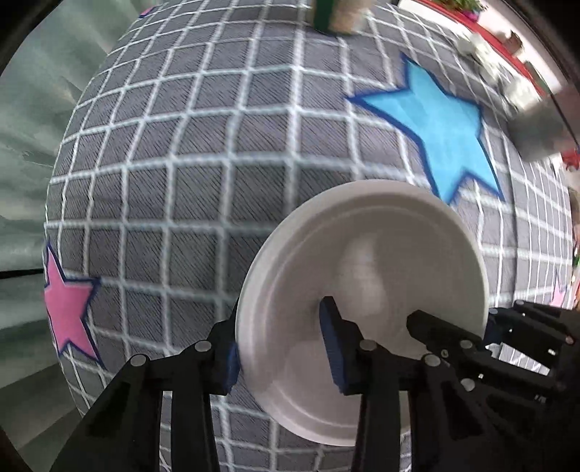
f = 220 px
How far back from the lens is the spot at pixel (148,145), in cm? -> 14.5 cm
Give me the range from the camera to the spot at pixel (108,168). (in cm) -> 14.2 cm
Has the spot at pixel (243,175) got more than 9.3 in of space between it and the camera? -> no
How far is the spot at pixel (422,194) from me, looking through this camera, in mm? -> 91 mm
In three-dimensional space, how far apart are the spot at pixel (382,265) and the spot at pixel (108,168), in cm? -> 23.0 cm
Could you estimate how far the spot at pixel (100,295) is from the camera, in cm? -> 14.2 cm
